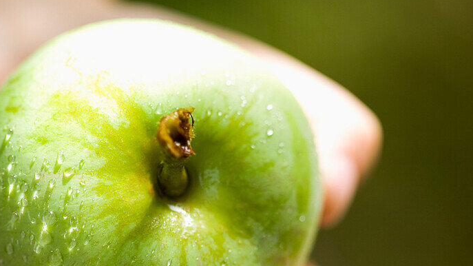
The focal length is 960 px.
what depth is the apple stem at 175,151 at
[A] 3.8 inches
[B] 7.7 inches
B

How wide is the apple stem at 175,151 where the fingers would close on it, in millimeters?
7 millimeters

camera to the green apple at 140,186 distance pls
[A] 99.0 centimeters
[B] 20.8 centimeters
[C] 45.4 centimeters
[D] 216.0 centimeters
B

